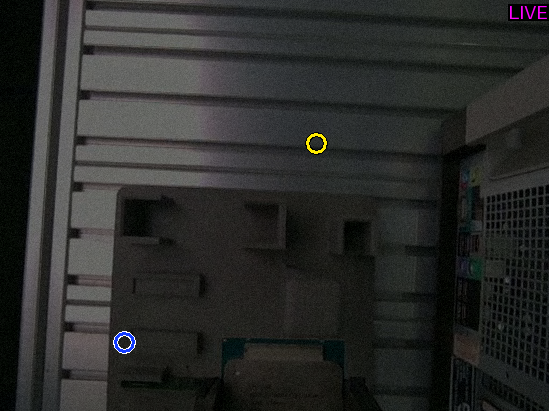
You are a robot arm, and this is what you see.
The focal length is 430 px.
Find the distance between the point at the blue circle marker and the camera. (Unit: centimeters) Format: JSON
{"result_cm": 34.0}
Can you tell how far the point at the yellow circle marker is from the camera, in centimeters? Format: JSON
{"result_cm": 36.9}
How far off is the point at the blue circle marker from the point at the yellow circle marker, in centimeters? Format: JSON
{"result_cm": 23.2}
